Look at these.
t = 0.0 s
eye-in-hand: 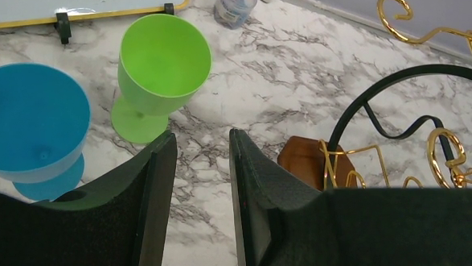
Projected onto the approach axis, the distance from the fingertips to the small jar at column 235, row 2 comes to 14 inches.
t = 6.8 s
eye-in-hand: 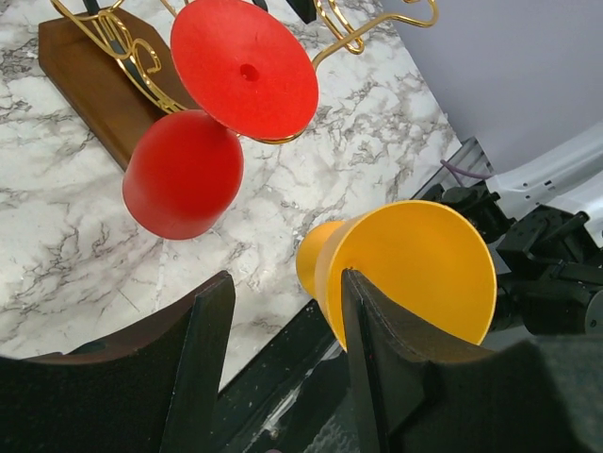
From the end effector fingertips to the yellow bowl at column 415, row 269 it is 3 inches.
